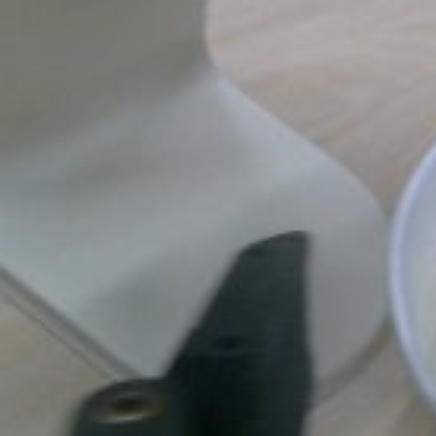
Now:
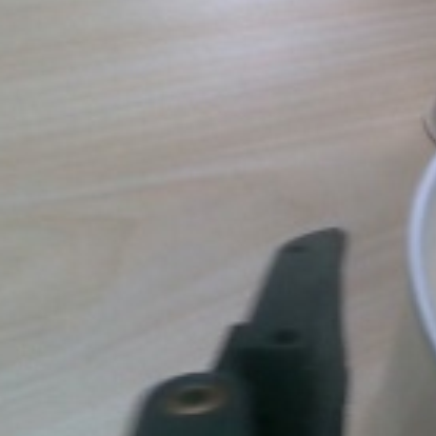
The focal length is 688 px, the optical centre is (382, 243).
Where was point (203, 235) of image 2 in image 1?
out of view
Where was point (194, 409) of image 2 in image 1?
on the gripper
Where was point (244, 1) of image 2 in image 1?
out of view
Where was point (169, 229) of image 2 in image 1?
out of view
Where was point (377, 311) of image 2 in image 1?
out of view
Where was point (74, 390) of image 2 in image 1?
out of view
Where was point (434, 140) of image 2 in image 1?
out of view
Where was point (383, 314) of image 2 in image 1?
out of view
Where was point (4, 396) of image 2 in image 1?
out of view
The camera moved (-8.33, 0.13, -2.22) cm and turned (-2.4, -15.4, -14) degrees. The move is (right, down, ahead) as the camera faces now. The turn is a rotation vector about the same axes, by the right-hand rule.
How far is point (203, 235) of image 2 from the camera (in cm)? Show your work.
In image 1: out of view, so can't triangulate
Depth ≈ 20.3 cm
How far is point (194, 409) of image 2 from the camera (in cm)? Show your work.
In image 1: it moves with the camera, so can't triangulate
Depth ≈ 6.8 cm
